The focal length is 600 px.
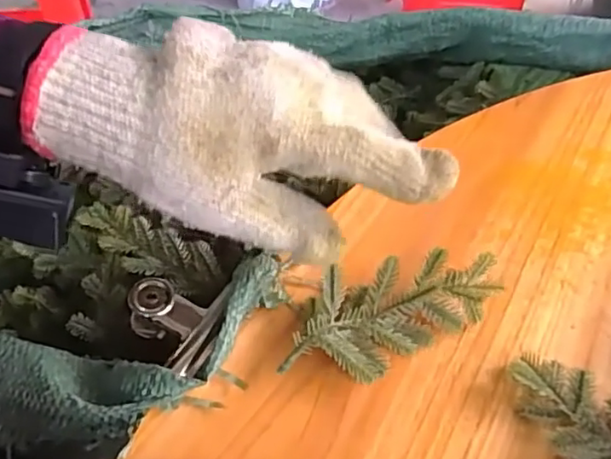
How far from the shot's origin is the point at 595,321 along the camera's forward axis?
0.331m

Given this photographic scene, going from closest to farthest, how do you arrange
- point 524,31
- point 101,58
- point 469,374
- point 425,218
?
point 101,58 → point 469,374 → point 425,218 → point 524,31

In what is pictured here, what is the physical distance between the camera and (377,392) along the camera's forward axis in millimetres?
285

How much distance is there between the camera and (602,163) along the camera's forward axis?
1.380ft

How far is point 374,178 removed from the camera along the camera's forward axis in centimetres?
25.5

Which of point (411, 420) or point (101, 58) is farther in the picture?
point (411, 420)

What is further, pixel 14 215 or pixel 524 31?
pixel 524 31

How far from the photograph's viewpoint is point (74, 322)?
0.394 metres

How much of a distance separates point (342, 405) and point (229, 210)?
4.18 inches

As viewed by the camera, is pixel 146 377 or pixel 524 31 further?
pixel 524 31

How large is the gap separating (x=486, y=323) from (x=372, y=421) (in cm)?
8.5

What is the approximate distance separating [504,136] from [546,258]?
0.106 metres

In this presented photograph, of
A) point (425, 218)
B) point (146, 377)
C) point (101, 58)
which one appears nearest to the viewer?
point (101, 58)

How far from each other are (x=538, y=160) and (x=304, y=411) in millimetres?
246

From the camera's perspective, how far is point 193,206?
0.807 feet

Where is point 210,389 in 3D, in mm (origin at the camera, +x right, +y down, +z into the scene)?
(-44, 73, 273)

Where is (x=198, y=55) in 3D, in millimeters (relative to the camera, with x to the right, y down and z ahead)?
(-43, -70, 239)

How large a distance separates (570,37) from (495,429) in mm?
411

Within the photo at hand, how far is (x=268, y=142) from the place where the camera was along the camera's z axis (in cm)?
23.8

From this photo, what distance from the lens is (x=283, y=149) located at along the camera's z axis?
242 mm

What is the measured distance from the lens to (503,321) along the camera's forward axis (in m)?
0.322

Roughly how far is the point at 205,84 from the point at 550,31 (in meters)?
0.434

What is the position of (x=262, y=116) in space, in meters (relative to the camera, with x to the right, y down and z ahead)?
(-0.017, -0.044, 0.234)
